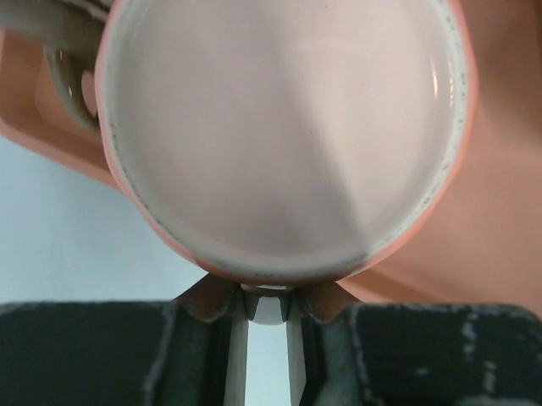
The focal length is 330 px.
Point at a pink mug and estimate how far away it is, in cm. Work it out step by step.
Pixel: (279, 127)
Edges: (103, 142), (464, 142)
Size in the image = 464 - 103 = 361 px
Real size ≈ 8.3 cm
Distance from the camera = focal length · real size / size in the image = 330 · 8.3 / 361 = 7.6 cm
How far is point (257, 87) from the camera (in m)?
0.07
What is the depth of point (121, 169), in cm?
7.3
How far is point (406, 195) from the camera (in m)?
0.08
